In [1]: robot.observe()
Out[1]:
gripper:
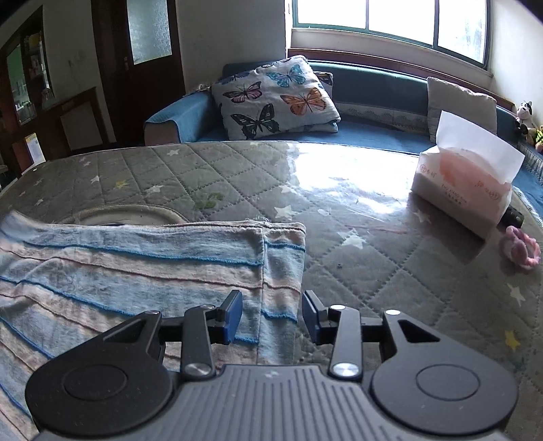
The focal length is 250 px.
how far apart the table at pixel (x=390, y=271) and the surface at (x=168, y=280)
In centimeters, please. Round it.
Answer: approx. 19cm
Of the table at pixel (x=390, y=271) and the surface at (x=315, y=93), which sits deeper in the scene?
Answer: the surface at (x=315, y=93)
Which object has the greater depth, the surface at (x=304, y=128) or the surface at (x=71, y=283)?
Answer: the surface at (x=304, y=128)
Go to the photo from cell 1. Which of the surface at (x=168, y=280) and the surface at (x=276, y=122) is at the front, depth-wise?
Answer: the surface at (x=168, y=280)
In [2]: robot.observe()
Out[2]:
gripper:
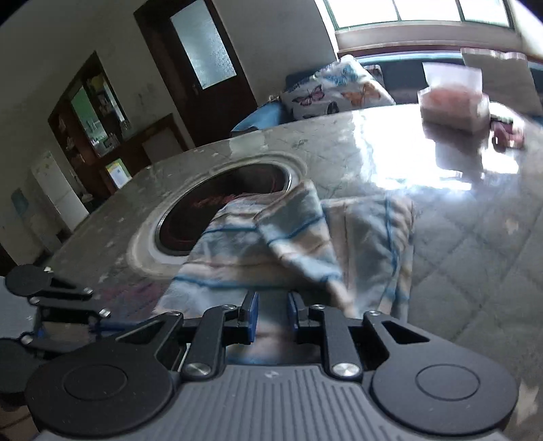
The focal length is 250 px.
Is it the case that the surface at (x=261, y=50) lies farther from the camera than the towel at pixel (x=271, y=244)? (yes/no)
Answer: yes
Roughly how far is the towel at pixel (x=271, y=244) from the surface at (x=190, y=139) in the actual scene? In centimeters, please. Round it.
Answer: approx. 265cm
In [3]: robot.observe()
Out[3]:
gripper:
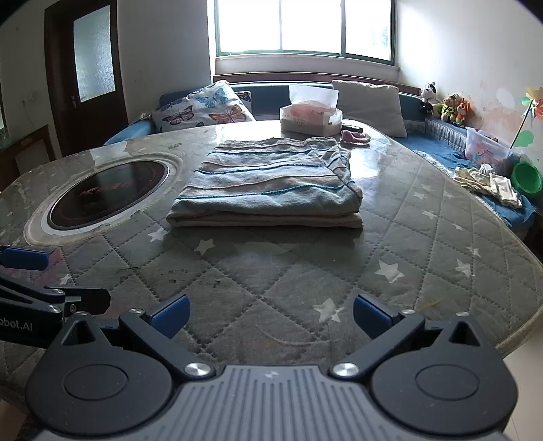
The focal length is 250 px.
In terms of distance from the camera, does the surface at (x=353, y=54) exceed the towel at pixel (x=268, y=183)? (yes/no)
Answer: yes
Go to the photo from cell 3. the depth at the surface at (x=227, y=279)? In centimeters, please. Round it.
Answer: approx. 20cm
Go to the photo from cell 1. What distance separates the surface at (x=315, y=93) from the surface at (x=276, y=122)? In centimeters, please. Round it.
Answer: approx. 28cm
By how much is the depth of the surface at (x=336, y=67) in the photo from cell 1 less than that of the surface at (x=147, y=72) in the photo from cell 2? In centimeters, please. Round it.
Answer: 73cm
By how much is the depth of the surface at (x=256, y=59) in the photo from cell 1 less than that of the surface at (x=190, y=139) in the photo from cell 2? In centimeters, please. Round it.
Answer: 104cm
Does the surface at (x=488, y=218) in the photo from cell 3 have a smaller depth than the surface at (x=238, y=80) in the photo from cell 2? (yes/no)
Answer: yes
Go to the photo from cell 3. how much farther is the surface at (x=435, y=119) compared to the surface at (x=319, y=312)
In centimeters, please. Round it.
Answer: approx. 152cm
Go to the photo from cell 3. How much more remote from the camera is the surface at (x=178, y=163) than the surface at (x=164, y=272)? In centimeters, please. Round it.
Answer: approx. 21cm
